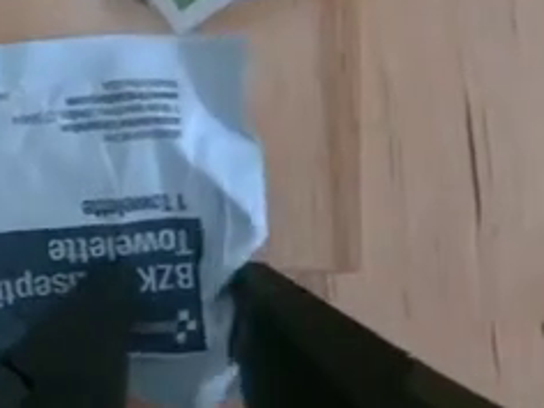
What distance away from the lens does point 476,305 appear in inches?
3.56

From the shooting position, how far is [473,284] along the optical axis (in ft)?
0.299

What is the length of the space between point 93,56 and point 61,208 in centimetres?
1.6

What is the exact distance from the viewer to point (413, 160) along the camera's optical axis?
0.301 ft

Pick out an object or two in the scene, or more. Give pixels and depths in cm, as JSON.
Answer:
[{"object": "white towelette sachet", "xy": [68, 210], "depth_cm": 7.7}]

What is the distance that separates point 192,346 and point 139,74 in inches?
1.18

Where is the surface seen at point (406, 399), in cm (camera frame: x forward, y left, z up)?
(7.0, -1.1, -1.7)

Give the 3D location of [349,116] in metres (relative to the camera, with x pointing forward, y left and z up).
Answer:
(0.087, -0.008, 0.010)

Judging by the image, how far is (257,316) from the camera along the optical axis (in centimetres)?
8.8

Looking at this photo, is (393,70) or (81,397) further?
(393,70)

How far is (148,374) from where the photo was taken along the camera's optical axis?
0.082 meters

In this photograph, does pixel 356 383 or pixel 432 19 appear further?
pixel 432 19

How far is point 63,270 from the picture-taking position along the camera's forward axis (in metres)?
0.078

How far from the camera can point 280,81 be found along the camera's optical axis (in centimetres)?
8.6

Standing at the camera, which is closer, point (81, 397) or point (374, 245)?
point (81, 397)

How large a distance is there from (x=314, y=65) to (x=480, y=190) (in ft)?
0.082

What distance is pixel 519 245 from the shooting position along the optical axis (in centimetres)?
9.3

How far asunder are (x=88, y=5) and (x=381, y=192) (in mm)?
39
